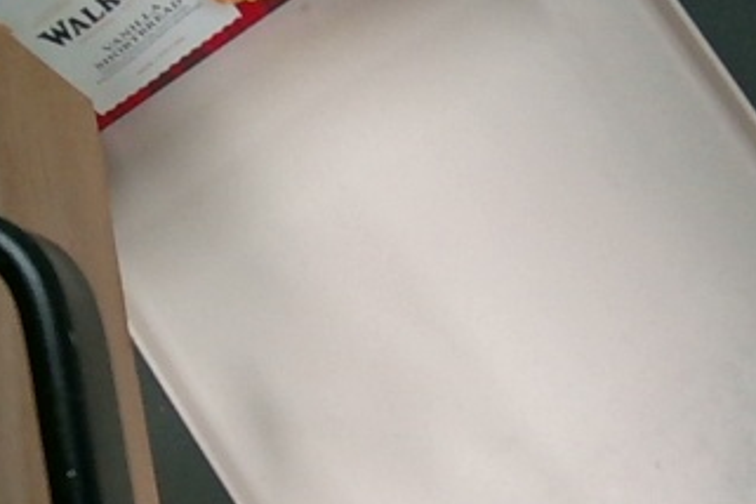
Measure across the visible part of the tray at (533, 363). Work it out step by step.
Actual size ~ 27.0 cm
Edge pixels: (219, 474), (751, 111)
Size in pixels = sqrt((751 - 219)**2 + (474 - 111)**2) = 644 px
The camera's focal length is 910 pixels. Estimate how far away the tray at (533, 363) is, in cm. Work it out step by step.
Distance from the camera = focal length * actual size / size in pixels = 910 * 27.0 / 644 = 38.2 cm
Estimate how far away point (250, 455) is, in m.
0.386
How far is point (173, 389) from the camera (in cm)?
38.7
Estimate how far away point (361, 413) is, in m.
0.384
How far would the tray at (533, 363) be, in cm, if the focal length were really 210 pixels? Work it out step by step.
Distance from the camera = focal length * actual size / size in pixels = 210 * 27.0 / 644 = 8.8 cm
